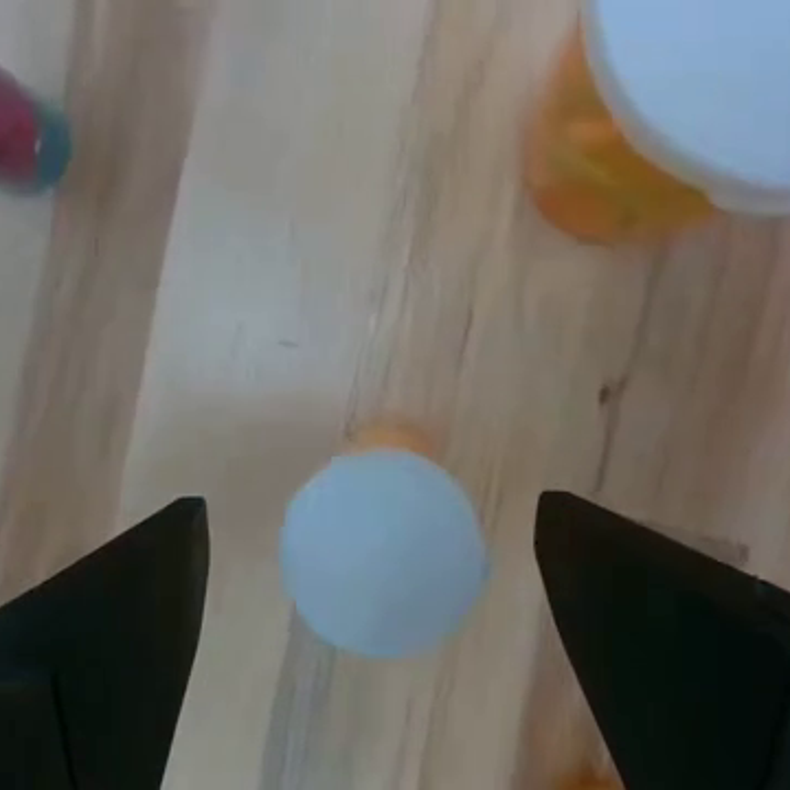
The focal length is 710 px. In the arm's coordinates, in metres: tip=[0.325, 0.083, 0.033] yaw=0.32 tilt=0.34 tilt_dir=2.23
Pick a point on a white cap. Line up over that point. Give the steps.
White cap: at (387, 547)
Where the gripper would land: (368, 526)
Error right in the picture: about 0.003 m
Error up in the picture: about 0.001 m
Picture right, in the arm's axes = (cos(yaw), sin(yaw)) = (cos(0.32), sin(0.32)) = (0.949, 0.315)
Picture up, in the arm's axes = (-sin(yaw), cos(yaw)) = (-0.315, 0.949)
Move = error right * picture right + error up * picture up = 0.003 * (0.949, 0.315) + 0.001 * (-0.315, 0.949) = (0.003, 0.002) m
New position = tip + move = (0.325, 0.083) + (0.003, 0.002) = (0.328, 0.085) m
Distance to move = sqrt(0.003^2 + 0.002^2) = 0.004 m
Lined up already (within 0.02 m)? 0.004 < 0.02, so yes
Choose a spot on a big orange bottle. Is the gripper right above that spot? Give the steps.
Big orange bottle: at (755, 88)
Where the gripper would land: (368, 526)
Error right in the picture: about 0.043 m
Error up in the picture: about 0.054 m
Picture right, in the arm's axes = (cos(yaw), sin(yaw)) = (cos(0.32), sin(0.32)) = (0.949, 0.315)
Picture up, in the arm's axes = (-sin(yaw), cos(yaw)) = (-0.315, 0.949)
Move = error right * picture right + error up * picture up = 0.043 * (0.949, 0.315) + 0.054 * (-0.315, 0.949) = (0.024, 0.065) m
New position = tip + move = (0.325, 0.083) + (0.024, 0.065) = (0.349, 0.148) m
Distance to move = sqrt(0.024^2 + 0.065^2) = 0.069 m
Lined up (within 0.02 m)? 0.069 >= 0.02, so no
